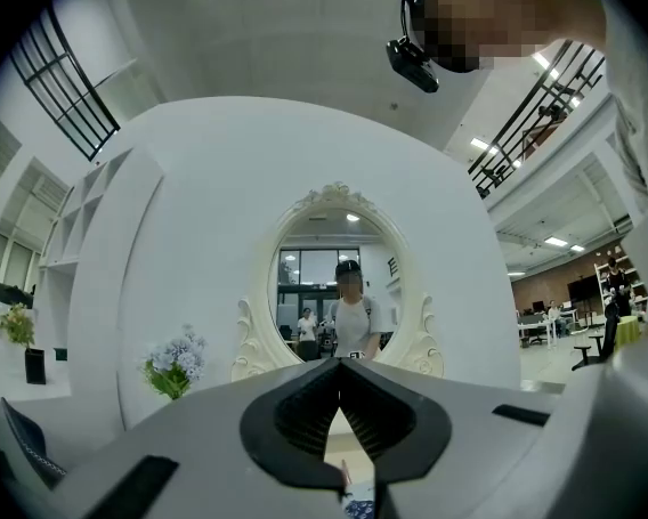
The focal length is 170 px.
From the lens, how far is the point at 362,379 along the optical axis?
76 millimetres

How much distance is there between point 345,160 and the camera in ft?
2.536

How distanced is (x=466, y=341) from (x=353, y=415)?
2.204 feet

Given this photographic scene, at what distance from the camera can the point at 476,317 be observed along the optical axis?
1.669ft

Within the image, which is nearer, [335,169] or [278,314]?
[278,314]

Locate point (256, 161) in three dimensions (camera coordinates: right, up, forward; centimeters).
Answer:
(-33.4, 48.1, 76.4)

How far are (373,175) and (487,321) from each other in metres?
0.815

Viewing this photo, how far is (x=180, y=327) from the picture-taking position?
486 millimetres

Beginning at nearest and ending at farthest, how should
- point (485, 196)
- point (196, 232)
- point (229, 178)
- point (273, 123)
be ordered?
point (196, 232), point (229, 178), point (273, 123), point (485, 196)

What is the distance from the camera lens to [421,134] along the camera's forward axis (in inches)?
126.02

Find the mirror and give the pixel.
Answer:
(334,285)

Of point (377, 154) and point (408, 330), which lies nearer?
point (408, 330)

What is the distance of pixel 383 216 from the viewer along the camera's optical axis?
24.09 inches

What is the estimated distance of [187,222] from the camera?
640mm

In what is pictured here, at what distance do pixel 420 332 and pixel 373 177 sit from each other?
2.207ft

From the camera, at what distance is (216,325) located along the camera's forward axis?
492 millimetres

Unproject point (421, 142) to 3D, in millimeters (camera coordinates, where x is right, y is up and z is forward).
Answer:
(623, 786, 917)

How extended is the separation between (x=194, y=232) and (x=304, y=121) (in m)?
0.887
